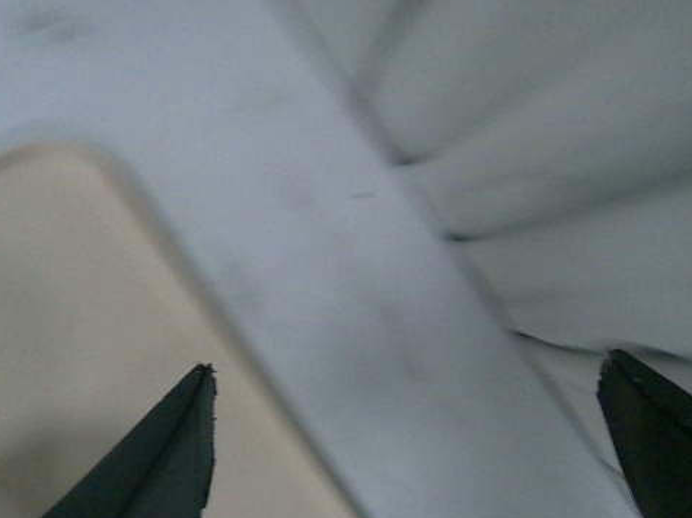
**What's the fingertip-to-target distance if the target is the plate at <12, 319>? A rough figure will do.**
approx. 8 inches

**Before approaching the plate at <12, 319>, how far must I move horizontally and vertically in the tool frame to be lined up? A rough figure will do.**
left: 6 inches, then down: 3 inches

